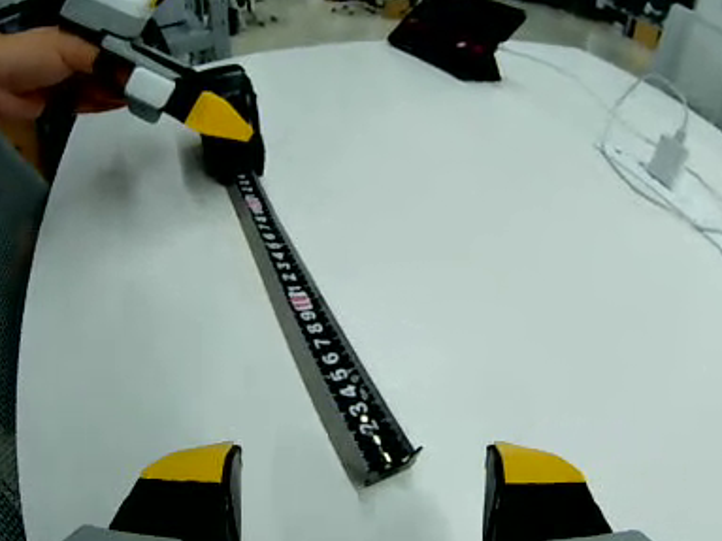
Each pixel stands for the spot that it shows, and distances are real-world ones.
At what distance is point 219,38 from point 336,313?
45.02 inches

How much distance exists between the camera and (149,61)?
225 mm

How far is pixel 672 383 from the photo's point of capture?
0.182 metres

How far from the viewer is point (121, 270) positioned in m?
0.236

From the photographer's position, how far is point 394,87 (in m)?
0.452

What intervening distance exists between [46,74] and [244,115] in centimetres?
16.3

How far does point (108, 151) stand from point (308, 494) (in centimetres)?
39.0

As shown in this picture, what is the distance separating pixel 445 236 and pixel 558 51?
72.3cm

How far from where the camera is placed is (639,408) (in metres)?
0.174

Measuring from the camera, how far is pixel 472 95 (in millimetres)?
441

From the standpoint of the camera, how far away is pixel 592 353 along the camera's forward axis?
7.84 inches

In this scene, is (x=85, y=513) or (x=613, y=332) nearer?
(x=85, y=513)

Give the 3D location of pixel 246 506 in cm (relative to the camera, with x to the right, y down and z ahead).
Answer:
(-4.8, 10.0, 14.3)

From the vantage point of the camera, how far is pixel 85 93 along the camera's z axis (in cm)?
23.6

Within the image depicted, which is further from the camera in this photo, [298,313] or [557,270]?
[557,270]

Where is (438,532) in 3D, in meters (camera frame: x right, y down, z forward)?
(0.032, 0.110, 0.139)

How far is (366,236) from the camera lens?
10.19 inches

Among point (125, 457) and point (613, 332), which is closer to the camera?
point (125, 457)

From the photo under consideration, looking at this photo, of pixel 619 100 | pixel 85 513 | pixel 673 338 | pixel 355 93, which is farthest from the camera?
pixel 619 100

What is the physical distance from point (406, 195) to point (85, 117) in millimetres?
455

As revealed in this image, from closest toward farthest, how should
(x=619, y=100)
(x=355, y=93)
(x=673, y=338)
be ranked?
1. (x=673, y=338)
2. (x=355, y=93)
3. (x=619, y=100)

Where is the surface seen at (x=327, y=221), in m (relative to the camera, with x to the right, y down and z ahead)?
(-0.023, -0.033, 0.272)

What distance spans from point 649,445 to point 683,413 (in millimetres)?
38
